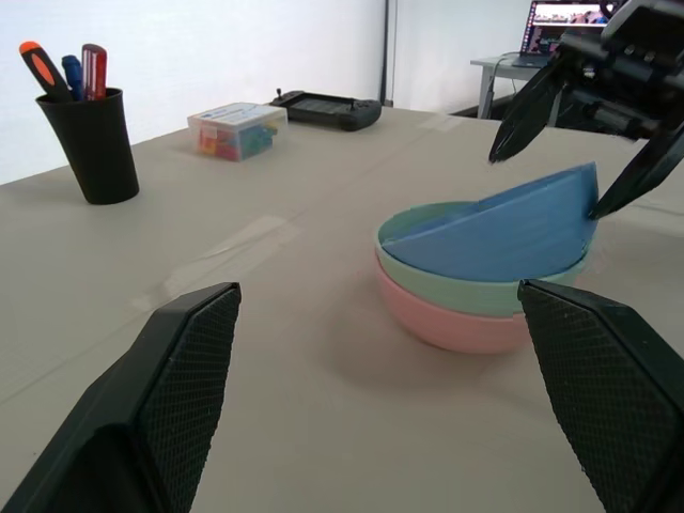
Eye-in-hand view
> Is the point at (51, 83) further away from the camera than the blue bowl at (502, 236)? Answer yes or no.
yes
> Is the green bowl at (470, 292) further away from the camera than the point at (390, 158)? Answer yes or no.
no
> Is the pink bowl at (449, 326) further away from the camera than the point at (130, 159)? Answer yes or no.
no
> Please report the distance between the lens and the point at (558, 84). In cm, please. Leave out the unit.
25.8
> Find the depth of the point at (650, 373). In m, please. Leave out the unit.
0.061
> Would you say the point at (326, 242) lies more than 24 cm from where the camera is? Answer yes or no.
yes
